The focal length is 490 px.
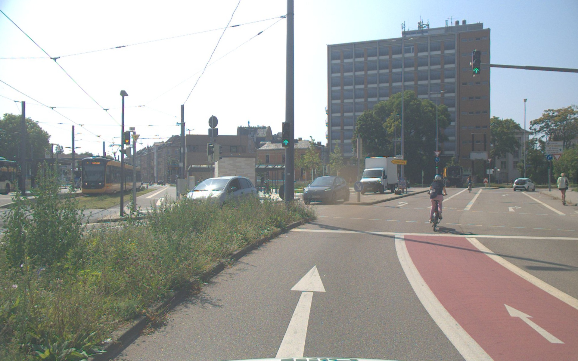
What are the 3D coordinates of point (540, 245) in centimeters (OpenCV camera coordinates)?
(588, 155, 1158)

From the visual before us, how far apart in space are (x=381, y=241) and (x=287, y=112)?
689 cm

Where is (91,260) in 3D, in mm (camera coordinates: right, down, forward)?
(-2948, 1157, 7097)

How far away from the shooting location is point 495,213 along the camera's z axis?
2125 centimetres

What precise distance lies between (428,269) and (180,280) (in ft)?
14.1

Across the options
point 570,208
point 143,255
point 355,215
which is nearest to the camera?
point 143,255

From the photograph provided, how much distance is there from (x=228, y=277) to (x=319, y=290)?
154 cm

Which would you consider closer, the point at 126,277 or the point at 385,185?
the point at 126,277

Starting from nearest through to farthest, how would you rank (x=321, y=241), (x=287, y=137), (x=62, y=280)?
(x=62, y=280) → (x=321, y=241) → (x=287, y=137)

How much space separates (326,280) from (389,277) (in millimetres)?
1050

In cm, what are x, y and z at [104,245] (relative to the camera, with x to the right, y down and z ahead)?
(-284, 98, 730)

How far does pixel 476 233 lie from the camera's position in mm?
13305

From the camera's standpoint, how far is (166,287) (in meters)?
5.61

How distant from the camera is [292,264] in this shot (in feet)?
27.9

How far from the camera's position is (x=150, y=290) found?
5.45m

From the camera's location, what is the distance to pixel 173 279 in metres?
5.92

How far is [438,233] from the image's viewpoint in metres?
13.6

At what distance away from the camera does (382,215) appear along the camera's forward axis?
63.1 feet

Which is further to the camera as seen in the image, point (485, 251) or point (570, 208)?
point (570, 208)

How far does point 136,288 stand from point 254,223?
5534mm

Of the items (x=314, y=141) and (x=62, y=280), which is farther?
(x=314, y=141)

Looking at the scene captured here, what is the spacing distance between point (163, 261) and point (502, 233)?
1092 centimetres

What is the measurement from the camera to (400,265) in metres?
8.68
